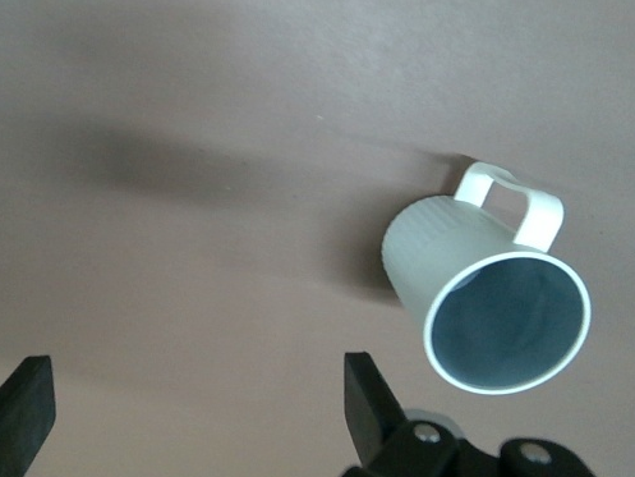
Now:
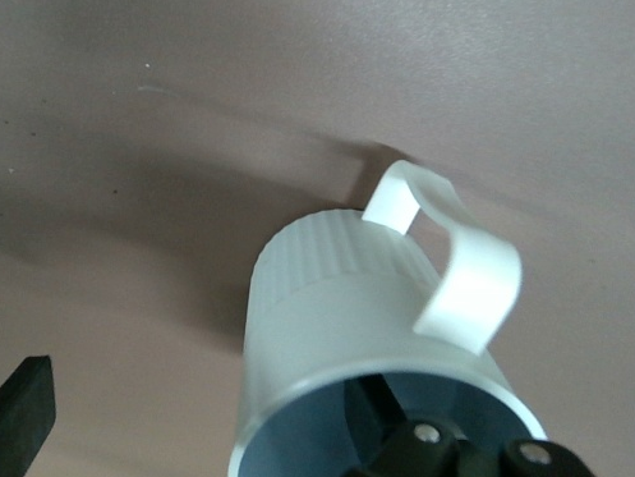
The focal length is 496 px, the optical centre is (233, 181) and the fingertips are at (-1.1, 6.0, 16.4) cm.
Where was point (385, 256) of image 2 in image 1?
[478, 215]
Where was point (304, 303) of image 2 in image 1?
[445, 241]
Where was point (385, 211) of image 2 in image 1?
[468, 194]
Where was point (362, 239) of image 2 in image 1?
[461, 208]
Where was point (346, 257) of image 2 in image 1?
[458, 217]
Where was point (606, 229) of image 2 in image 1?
[598, 196]
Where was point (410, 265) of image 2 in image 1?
[493, 220]
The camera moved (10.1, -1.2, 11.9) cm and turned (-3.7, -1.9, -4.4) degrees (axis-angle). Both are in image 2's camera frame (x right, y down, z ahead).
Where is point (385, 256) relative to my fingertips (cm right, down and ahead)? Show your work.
Match in image 1: (478, 215)
Lens distortion: small
Without the rotation = (478, 215) rotated by (3.7, 1.9, 4.4) degrees = (496, 203)
Disparity in x = 496 − 385 = 111 px
Pixels from centre = 496 − 233 = 263 px
Depth = (focal length × move right − pixels from centre × move ahead) / disparity = (496 × 10.1 − 263 × 11.9) / 111 = (5009.6 − 3129.7) / 111 = 1879.9 / 111 = 16.9 cm
Right of the camera = (x − centre x) × depth / focal length = (385 − 233) × 16.9 / 496 = 5.2 cm
Down from the camera = (y − centre y) × depth / focal length = (256 − 181) × 16.9 / 496 = 2.6 cm
From the fingertips = (right, down, depth) − fingertips = (5.2, 2.6, 16.9) − (-1.1, 6.0, 16.4) = (6.3, -3.4, 0.5) cm
Between the fingers? no
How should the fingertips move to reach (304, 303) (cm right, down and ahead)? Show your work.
Match in image 1: (445, 241)
Lens distortion: small
Without the rotation = (445, 241) rotated by (3.7, 1.9, 4.4) degrees = (459, 226)
Disparity in x = 459 − 304 = 155 px
Pixels from centre = 459 − 233 = 226 px
Depth = (focal length × move right − pixels from centre × move ahead) / disparity = (496 × 10.1 − 226 × 11.9) / 155 = (5009.6 − 2689.4) / 155 = 2320.2 / 155 = 15.0 cm
Right of the camera = (x − centre x) × depth / focal length = (304 − 233) × 15.0 / 496 = 2.1 cm
Down from the camera = (y − centre y) × depth / focal length = (303 − 181) × 15.0 / 496 = 3.7 cm
From the fingertips = (right, down, depth) − fingertips = (2.1, 3.7, 15.0) − (-1.1, 6.0, 16.4) = (3.2, -2.3, -1.4) cm
Between the fingers? no
